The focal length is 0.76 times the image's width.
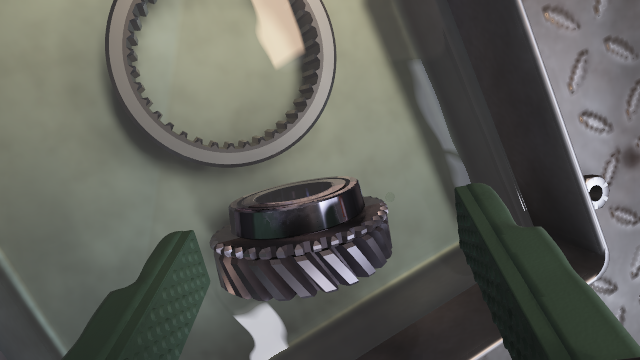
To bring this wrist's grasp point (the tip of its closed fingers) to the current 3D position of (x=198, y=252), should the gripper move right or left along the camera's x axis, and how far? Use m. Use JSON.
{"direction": "left", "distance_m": 0.039}

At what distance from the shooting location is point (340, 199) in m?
0.162

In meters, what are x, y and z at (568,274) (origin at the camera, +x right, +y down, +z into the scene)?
(0.049, 0.019, 0.097)

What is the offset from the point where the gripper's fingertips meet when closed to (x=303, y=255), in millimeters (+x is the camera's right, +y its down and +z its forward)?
(-7, 6, 0)

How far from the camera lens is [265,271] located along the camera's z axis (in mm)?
154

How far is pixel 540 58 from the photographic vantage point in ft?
0.498

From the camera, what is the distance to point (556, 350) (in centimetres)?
8.0

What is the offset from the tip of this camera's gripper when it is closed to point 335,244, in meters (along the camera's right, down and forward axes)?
(0.003, 0.002, 0.000)

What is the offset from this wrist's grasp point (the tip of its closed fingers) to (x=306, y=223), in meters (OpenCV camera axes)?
(-0.006, -0.004, 0.005)

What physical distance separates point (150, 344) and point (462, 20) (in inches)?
5.68

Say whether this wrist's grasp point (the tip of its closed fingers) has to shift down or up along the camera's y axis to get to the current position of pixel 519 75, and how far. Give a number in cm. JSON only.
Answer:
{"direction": "up", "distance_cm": 5.2}

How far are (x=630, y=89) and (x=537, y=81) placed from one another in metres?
0.145

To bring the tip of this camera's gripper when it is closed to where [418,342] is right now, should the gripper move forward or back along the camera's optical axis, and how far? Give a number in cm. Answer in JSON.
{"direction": "forward", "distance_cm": 2.5}

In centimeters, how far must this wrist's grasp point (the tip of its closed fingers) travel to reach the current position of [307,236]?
0.8

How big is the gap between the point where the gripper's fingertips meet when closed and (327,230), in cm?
0.7

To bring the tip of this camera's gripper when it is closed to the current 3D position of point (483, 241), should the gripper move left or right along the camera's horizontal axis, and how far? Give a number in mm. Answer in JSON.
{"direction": "right", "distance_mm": 36}

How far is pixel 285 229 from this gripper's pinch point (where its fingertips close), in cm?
1.4

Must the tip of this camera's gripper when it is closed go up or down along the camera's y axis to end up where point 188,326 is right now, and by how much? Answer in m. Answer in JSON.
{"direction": "down", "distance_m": 0.023}

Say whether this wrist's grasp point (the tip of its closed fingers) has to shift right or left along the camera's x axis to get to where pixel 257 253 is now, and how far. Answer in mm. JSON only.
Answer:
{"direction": "left", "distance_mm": 22}

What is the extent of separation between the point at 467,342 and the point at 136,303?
0.354 feet
